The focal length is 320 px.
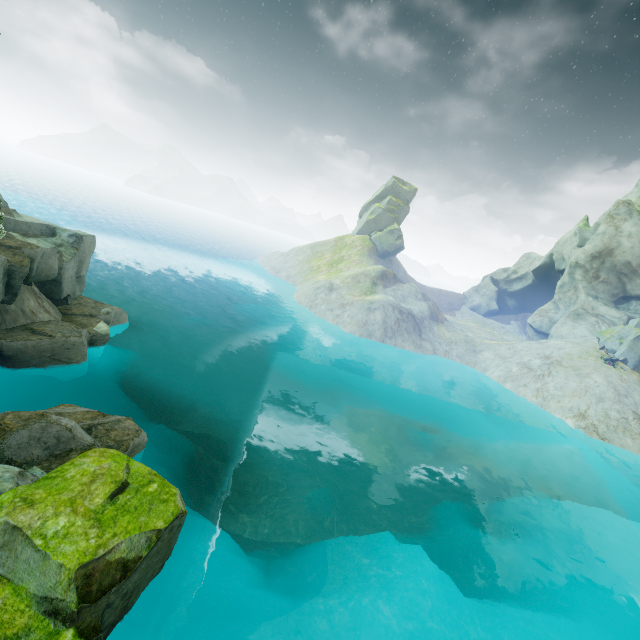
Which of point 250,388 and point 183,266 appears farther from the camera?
point 183,266

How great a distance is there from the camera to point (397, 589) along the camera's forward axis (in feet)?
37.1

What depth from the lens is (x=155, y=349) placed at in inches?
1300

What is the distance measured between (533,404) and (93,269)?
223 ft

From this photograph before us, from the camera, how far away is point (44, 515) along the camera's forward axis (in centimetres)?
682

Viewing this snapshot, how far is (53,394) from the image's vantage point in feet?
55.4

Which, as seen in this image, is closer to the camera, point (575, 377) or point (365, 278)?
point (575, 377)

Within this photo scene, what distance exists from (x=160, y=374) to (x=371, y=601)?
976 inches

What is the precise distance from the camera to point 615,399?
32.8 m

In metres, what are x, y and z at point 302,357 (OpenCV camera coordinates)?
(-1.93, 4.13, 35.25)

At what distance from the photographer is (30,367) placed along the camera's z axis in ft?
51.9

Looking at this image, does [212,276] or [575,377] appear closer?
[575,377]

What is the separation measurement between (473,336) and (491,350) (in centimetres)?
687

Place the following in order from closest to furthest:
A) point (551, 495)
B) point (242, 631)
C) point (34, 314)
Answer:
point (242, 631) → point (34, 314) → point (551, 495)

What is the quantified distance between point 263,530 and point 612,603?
1622 cm

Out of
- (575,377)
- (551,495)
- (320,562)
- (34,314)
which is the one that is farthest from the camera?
(575,377)

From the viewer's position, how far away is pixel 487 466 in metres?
28.3

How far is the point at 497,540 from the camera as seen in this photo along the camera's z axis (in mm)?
18156

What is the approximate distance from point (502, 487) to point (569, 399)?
1435cm

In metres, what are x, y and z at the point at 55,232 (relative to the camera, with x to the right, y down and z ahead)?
(-18.47, -6.11, 22.34)

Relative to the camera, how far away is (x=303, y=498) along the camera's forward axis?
18891 mm

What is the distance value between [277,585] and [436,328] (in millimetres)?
39293

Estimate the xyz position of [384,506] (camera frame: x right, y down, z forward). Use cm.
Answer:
(439, 1269, 2178)
